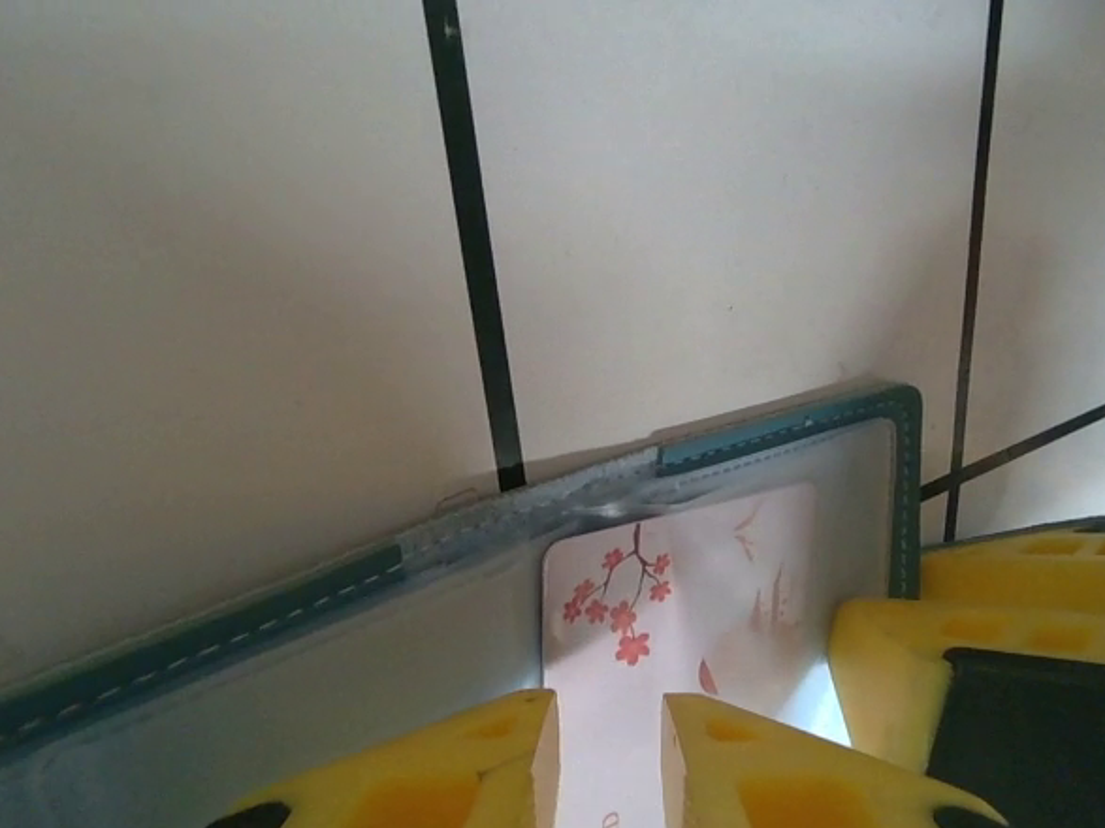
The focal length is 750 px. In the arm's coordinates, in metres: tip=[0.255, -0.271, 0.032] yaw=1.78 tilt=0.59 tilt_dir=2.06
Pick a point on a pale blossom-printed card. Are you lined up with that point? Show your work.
Pale blossom-printed card: at (688, 603)
Spot straight below the gripper: (540, 658)
Gap right in the image ≈ 0.027 m
Gap up in the image ≈ 0.001 m
Image right, in the arm's axes = (cos(yaw), sin(yaw)) = (cos(1.78), sin(1.78)) = (-0.208, 0.978)
Image up, in the arm's axes = (-sin(yaw), cos(yaw)) = (-0.978, -0.208)
Move = gap right × image right + gap up × image up = 0.027 × (-0.208, 0.978) + 0.001 × (-0.978, -0.208) = (-0.007, 0.026) m
Target = tip + move = (0.255, -0.271) + (-0.007, 0.026) = (0.248, -0.245) m
Distance to move = √((-0.007)² + 0.026²) = 0.027 m
Lined up (within 0.02 m)? 0.027 ≥ 0.02, so no
